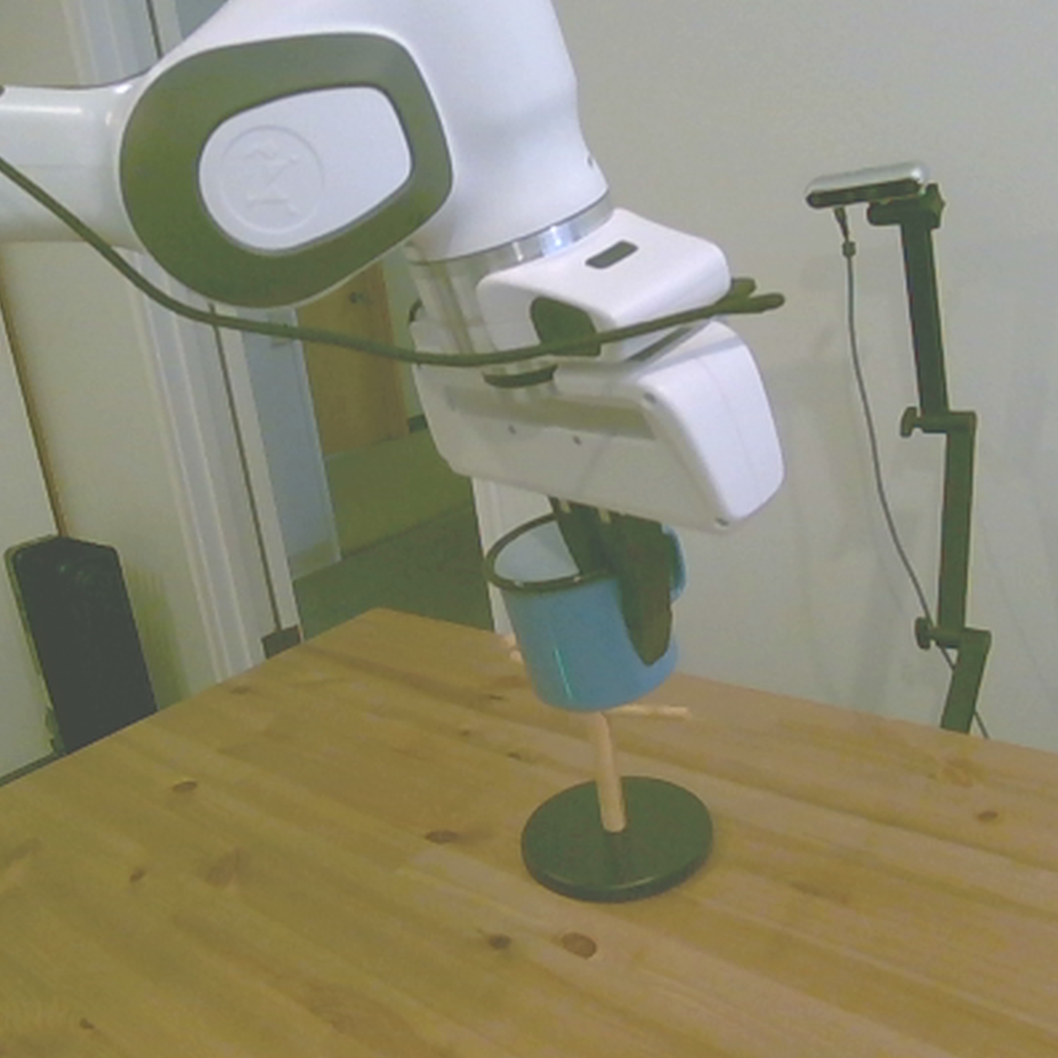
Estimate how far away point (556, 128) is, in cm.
38.9
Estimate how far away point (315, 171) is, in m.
0.344
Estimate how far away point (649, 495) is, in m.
0.423
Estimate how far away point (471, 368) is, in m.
0.475
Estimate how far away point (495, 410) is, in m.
0.479
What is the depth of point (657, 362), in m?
0.374
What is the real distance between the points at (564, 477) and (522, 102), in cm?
16.1
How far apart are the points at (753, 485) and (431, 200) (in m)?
0.158
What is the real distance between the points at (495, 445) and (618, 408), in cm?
9.6
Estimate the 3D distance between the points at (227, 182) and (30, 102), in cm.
14.3
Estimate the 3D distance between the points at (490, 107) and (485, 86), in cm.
0.7
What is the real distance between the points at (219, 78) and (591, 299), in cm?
14.1
